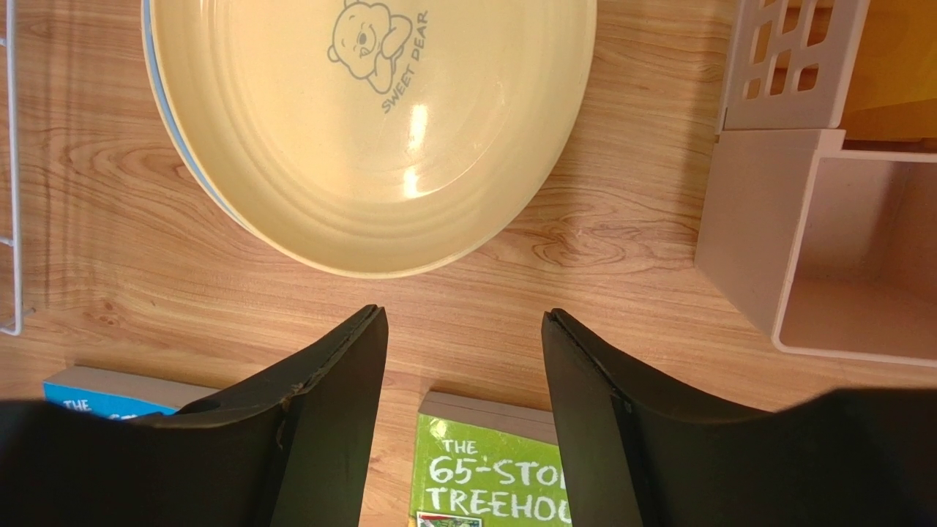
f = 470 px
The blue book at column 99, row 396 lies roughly 27.6 cm from the fingertips.
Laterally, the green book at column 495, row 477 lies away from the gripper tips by 1.8 cm right.
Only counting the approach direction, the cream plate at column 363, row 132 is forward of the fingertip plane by 11.6 cm.
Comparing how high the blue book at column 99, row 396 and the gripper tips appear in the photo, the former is lower.
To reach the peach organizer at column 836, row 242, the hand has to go right.
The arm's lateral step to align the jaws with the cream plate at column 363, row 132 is 4.9 cm left.
